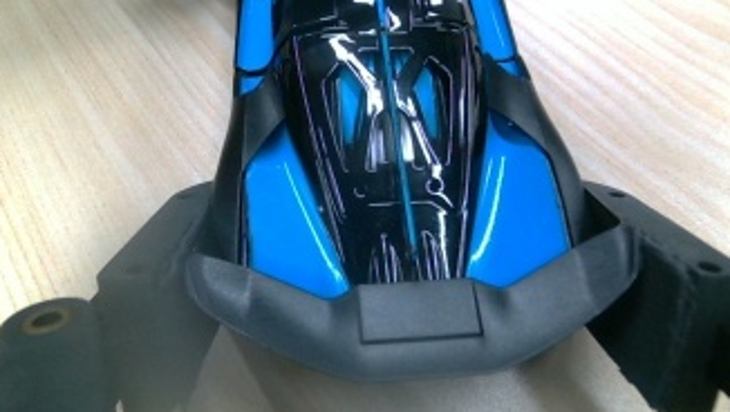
Taking depth into account, the spot at pixel [247, 153] and the car at pixel [381, 106] are 1.0 inches apart.
The z-distance from the camera to the spot at pixel [574, 404] is 3.7 inches.
The car at pixel [381, 106] lies at roughly 3.5 inches from the camera.
